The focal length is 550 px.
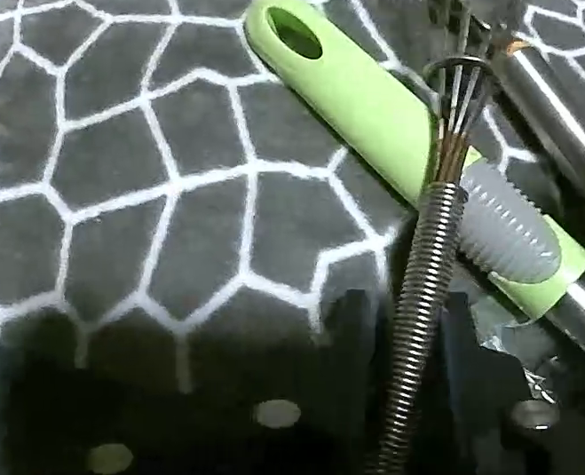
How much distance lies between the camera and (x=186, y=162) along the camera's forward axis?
14.1cm

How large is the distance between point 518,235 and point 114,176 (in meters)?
0.102

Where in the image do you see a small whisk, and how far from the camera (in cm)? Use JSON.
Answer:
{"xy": [422, 300], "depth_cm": 11.5}

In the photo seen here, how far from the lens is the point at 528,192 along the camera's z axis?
0.472ft

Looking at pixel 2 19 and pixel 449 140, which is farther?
pixel 2 19

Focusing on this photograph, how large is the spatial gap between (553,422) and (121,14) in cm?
16.4

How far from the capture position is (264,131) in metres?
0.146

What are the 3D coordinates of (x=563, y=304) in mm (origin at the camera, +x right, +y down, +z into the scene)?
(63, 17, 118)

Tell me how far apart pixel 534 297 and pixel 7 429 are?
12.7cm

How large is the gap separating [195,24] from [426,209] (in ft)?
0.312

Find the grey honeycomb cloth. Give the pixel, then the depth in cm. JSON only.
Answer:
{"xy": [71, 149], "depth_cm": 14.1}

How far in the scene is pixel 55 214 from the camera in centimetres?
13.2

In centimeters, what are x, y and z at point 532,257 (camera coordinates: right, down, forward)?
(5.4, 0.5, 11.6)

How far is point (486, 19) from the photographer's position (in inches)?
6.63

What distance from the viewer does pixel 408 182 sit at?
13.1 cm

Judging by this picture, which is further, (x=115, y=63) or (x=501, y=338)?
(x=115, y=63)

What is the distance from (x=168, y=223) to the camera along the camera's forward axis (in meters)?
0.134

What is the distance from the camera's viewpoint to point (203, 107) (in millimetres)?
149

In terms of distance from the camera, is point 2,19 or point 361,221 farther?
point 2,19
